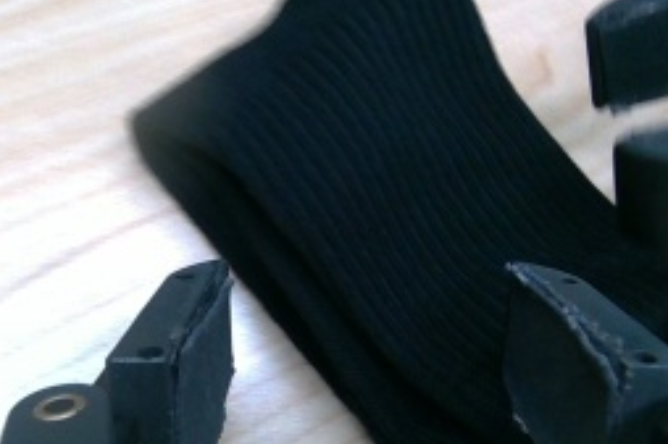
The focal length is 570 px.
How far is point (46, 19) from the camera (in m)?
0.161
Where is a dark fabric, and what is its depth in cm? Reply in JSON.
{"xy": [348, 148], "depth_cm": 11.5}
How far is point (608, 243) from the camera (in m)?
0.127
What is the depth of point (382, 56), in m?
0.127
